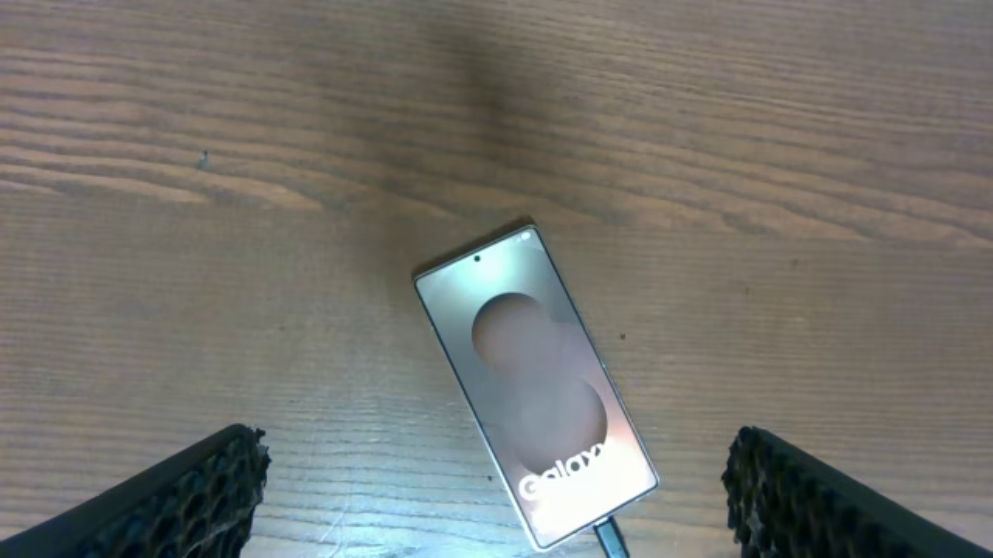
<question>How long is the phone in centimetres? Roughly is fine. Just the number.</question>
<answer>16</answer>
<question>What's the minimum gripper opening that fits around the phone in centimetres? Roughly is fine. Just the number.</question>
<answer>8</answer>
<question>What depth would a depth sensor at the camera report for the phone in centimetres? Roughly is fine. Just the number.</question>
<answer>27</answer>
